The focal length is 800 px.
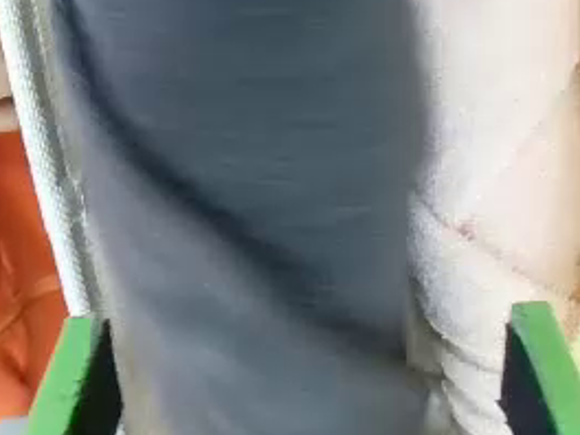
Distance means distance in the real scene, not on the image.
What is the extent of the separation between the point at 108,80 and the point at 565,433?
0.455ft

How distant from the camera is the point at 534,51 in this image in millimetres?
188

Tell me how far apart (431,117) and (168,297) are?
0.087 metres

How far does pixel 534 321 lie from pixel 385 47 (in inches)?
3.36

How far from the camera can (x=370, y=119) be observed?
0.645 feet

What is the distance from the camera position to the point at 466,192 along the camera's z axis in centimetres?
20.5

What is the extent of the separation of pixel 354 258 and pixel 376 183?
2.2 centimetres

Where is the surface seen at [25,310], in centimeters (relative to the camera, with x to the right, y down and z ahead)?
(-18.5, 6.8, 53.7)

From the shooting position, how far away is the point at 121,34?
18.7cm

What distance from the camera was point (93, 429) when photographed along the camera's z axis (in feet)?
0.402

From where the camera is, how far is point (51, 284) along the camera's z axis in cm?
54.7

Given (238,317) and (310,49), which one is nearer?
(310,49)

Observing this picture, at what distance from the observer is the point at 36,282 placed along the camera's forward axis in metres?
0.540

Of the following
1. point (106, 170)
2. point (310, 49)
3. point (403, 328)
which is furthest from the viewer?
point (403, 328)

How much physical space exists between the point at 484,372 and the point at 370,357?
3.5 cm

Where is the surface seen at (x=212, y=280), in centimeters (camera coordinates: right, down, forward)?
(-2.1, 1.7, 21.2)

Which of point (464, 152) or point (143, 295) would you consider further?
point (143, 295)

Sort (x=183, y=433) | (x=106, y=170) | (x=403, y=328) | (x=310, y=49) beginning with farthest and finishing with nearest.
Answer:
(x=183, y=433) > (x=403, y=328) > (x=106, y=170) > (x=310, y=49)

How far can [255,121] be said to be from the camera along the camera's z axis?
0.638 feet

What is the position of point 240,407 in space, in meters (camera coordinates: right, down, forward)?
(-0.015, 0.057, 0.233)

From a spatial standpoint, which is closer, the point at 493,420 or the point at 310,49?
the point at 310,49

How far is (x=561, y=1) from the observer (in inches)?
7.27
